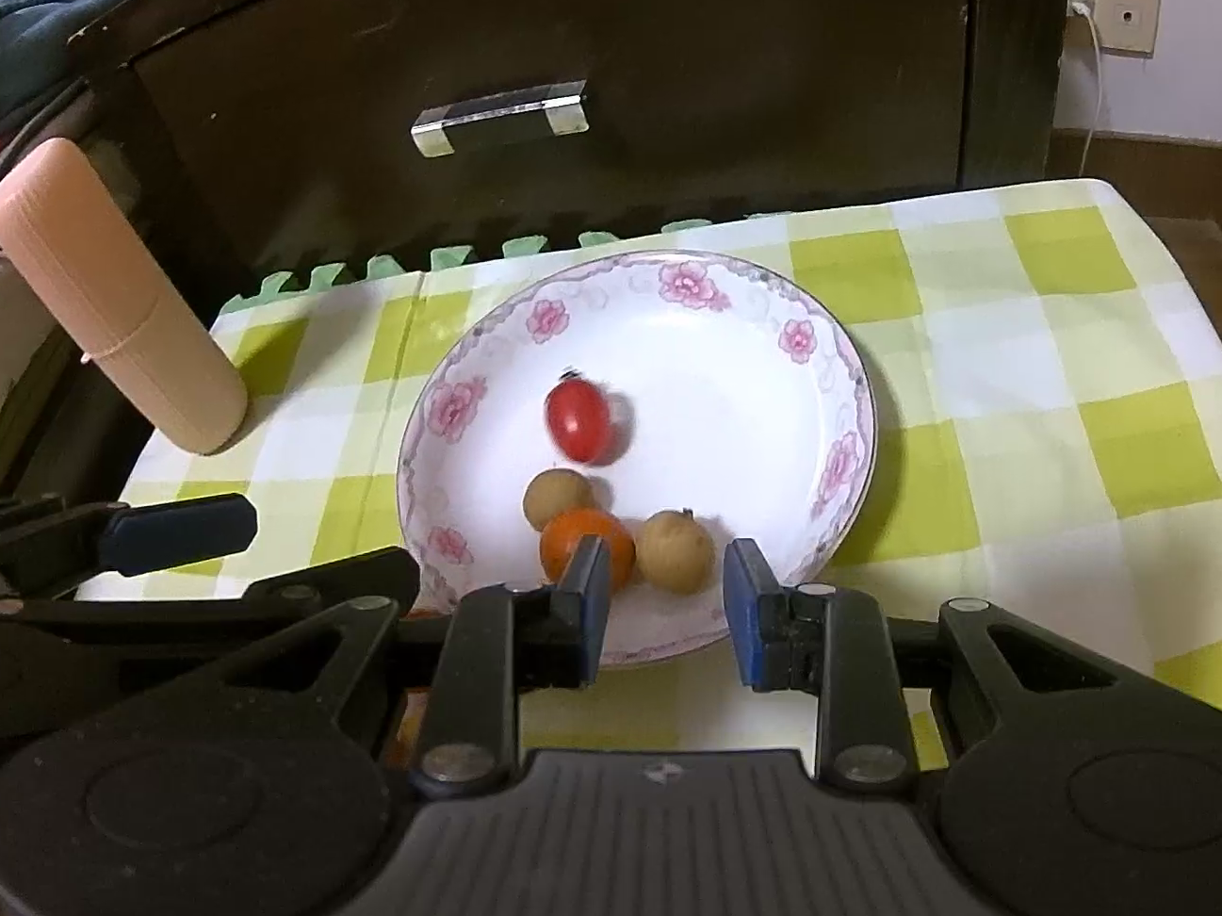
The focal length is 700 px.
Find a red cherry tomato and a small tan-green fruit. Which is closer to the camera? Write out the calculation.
Red cherry tomato: pixel (575, 406), depth ≈ 27.2 cm
Small tan-green fruit: pixel (675, 551), depth ≈ 22.5 cm
Comparison: 22.5 < 27.2
Answer: small tan-green fruit
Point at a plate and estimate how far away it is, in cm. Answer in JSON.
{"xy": [738, 389], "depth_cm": 28.7}
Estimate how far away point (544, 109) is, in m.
0.305
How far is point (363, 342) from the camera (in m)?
0.361
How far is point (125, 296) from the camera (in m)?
0.252
